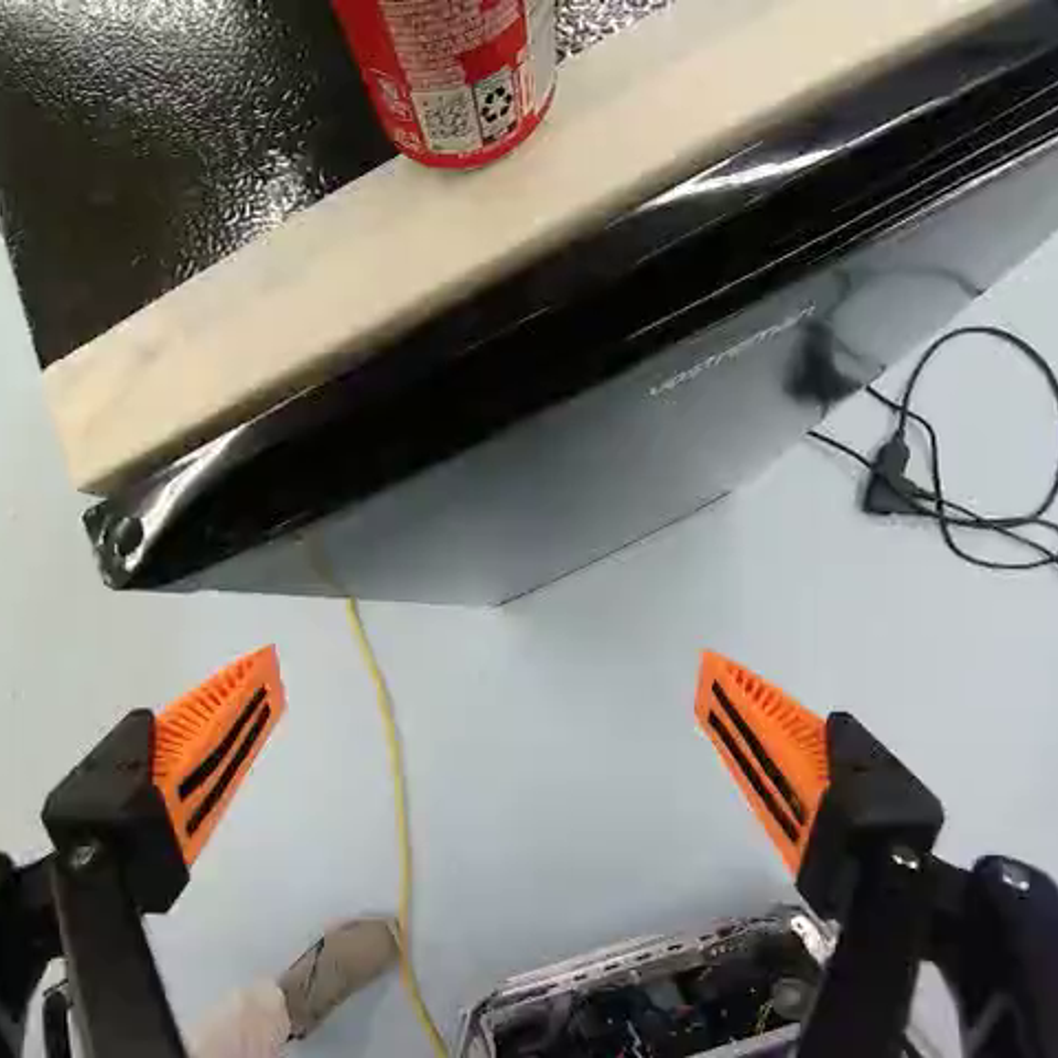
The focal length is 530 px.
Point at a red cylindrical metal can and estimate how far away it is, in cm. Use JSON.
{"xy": [455, 65], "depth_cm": 13.2}
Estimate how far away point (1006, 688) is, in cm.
81.4
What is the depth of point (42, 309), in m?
0.195
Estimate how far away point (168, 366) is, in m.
0.181
